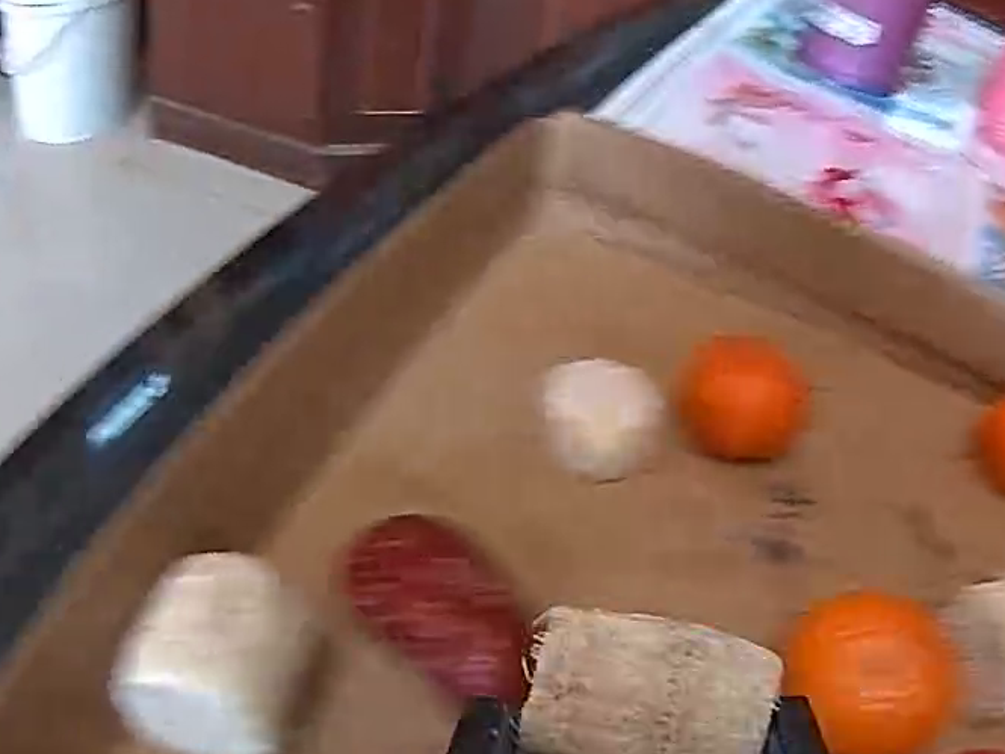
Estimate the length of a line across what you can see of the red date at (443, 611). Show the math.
Actual span ≈ 2.5 cm
Endpoints: (405, 660), (488, 554)
Span in pixels = sqrt((488 - 405)^2 + (660 - 554)^2) = 135 px
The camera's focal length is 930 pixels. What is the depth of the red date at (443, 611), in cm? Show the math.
Depth = focal length * actual span / span in pixels = 930 * 2.5 / 135 = 17.2 cm
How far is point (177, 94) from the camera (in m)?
1.468
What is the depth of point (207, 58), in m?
1.397
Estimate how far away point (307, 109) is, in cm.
141.2
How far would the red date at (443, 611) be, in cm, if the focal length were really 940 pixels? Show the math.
Depth = focal length * actual span / span in pixels = 940 * 2.5 / 135 = 17.4 cm
